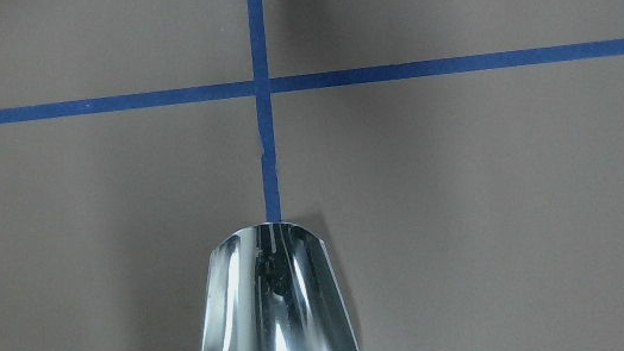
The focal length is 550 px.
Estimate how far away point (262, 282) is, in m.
0.34
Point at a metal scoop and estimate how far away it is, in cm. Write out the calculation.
Location: (281, 345)
Edge pixels: (203, 331), (353, 331)
Size in the image = 353 - 203 = 150 px
Physical size ≈ 9.1 cm
Distance = focal length * physical size / size in the image = 550 * 9.1 / 150 = 33.4 cm
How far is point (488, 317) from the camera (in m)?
0.35
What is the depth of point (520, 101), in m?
0.35
